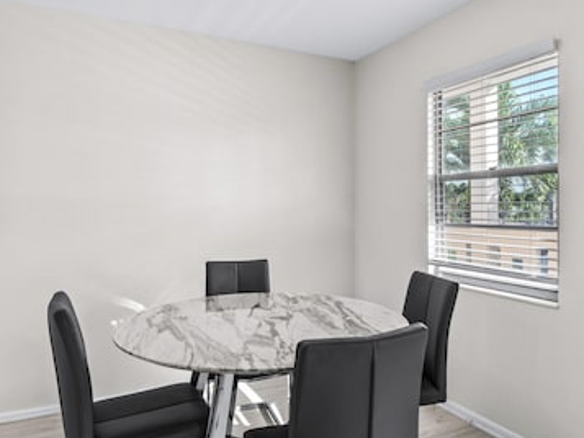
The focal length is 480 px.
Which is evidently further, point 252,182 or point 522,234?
point 252,182

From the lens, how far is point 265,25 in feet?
10.6

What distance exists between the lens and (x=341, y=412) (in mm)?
1354

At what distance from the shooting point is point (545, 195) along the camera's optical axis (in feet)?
7.98

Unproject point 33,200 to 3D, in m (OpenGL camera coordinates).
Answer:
(-1.58, 0.12, -3.05)

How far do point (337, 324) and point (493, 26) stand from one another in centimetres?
191

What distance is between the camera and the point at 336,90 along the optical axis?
13.0 ft

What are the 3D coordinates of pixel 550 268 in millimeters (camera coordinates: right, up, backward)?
(1326, -252, -2413)

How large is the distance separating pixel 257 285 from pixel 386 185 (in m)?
1.32

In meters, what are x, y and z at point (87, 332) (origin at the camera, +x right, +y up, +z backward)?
(-1.30, -0.72, -3.19)

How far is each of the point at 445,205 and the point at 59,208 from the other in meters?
2.49

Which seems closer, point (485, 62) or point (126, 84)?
point (485, 62)

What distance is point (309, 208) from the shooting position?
3.89 metres

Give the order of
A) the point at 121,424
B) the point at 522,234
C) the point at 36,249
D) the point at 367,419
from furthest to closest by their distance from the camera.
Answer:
the point at 36,249 > the point at 522,234 > the point at 121,424 > the point at 367,419

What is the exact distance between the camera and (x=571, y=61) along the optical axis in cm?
222

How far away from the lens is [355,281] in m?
4.07

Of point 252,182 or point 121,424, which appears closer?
point 121,424

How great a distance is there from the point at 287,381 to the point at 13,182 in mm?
2224

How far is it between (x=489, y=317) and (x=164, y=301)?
6.89ft

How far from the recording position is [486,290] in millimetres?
2759

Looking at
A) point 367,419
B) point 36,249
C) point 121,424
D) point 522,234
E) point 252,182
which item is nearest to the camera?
point 367,419

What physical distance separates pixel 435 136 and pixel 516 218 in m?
0.84

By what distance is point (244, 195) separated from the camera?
12.0 ft
